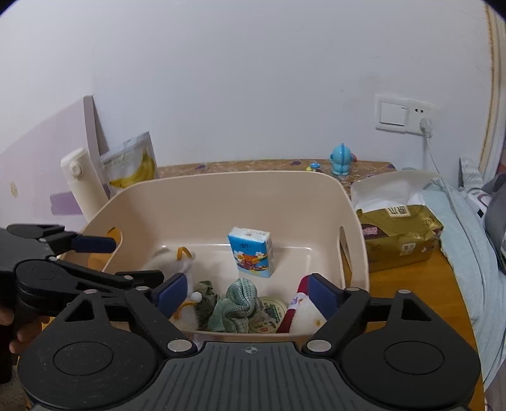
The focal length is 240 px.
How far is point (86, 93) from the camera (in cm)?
52.5
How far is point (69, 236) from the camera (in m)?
0.187
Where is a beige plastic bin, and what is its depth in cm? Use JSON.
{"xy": [304, 209], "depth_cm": 29.9}
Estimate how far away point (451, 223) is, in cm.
30.8
